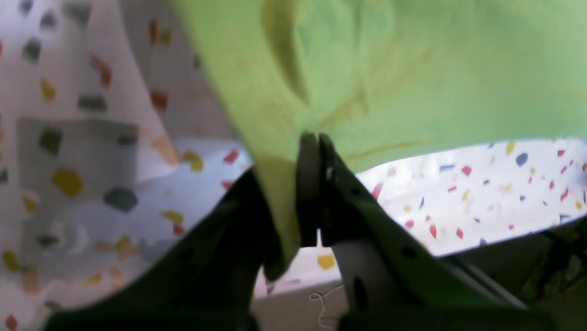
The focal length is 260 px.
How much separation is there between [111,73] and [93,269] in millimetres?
105

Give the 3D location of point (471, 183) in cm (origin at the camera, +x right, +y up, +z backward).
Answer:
(15.4, -1.6, -22.0)

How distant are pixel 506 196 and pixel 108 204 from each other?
12.44 inches

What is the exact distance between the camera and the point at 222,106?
0.134 metres

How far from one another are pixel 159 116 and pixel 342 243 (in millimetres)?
105

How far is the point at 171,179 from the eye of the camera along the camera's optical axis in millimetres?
143

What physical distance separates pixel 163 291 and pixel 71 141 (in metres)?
0.110

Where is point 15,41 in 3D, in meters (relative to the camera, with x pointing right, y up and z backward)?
(-0.111, 0.050, -0.105)

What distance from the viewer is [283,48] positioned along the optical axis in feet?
0.403

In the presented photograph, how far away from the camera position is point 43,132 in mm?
119

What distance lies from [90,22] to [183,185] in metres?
0.082

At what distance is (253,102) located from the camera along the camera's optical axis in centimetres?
12.9

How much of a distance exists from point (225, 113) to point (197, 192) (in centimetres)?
4.8

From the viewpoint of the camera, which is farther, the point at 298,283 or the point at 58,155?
the point at 298,283

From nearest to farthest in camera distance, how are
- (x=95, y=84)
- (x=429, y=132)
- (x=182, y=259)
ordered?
(x=182, y=259), (x=95, y=84), (x=429, y=132)

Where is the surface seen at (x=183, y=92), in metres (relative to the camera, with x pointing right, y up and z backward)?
(-0.054, 0.036, -0.130)

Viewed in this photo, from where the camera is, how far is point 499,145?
8.49 inches

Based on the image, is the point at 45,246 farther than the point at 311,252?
No

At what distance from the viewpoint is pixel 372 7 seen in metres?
0.132

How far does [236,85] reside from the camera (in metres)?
0.126

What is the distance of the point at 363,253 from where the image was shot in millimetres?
74

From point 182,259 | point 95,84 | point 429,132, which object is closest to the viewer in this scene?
point 182,259

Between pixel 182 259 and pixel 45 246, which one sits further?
pixel 45 246
